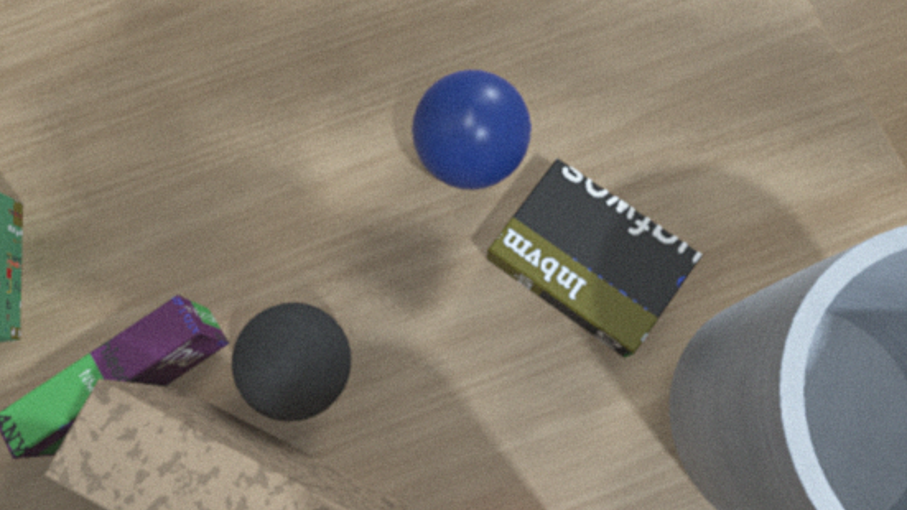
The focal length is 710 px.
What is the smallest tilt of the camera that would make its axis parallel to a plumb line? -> 13 degrees
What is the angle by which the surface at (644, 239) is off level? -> 0 degrees
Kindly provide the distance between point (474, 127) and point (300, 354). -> 3.6 inches
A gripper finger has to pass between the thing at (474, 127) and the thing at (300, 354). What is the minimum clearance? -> 2.4 inches
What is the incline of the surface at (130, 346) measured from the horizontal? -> 0 degrees
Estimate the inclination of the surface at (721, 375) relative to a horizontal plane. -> 89 degrees
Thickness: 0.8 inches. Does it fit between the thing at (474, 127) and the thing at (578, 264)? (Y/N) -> N
